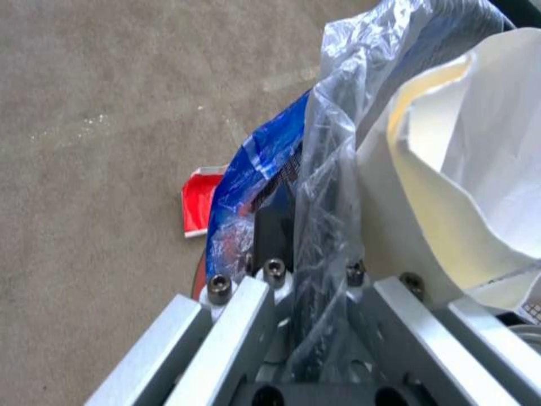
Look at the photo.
Input: How much distance separates the camera from the point at x=214, y=148? I need it in cm. Tell me briefly.
Output: Depth: 69.3 centimeters.
Input: Tell me how far into the scene the point at x=194, y=59 sits, measured from the camera. I need it in cm. Tell me briefly.
Output: Approximately 80.4 centimeters.
Input: Can you tell me which is farther away, the point at x=304, y=60 or the point at x=220, y=168? Tell me briefly.
Output: I think the point at x=304, y=60.
Input: Along the viewing direction, how far away is the point at x=45, y=279? I need it in cm. Tell me briefly.
Output: Around 44.5 centimeters.
Input: Who is nearer to the camera, the point at x=94, y=258 or the point at x=231, y=109? Tell me briefly.
Output: It's the point at x=94, y=258.
Input: The point at x=231, y=109 to the point at x=194, y=59, how far? I need it in cm. Tell me briefly.
Output: The distance is about 16.7 centimeters.
